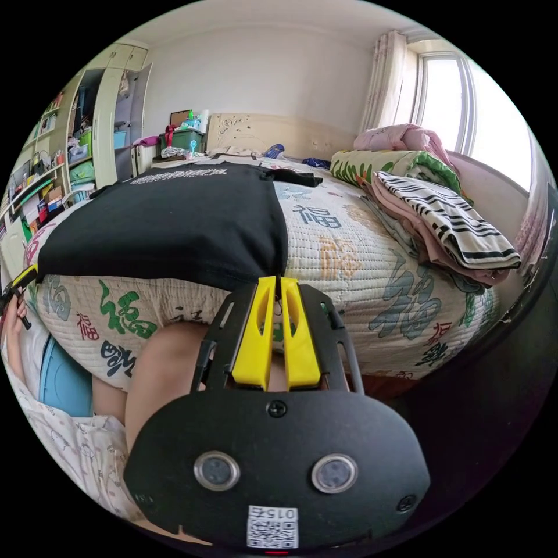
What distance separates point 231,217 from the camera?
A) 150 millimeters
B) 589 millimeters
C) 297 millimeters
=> C)
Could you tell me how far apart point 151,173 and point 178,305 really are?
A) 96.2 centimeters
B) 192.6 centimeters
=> A)
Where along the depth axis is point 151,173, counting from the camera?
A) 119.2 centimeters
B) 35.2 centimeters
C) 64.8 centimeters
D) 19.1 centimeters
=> C)
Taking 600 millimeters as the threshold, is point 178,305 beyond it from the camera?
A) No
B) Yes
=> A)
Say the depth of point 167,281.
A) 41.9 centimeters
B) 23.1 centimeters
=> B)
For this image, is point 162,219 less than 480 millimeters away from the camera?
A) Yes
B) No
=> A)
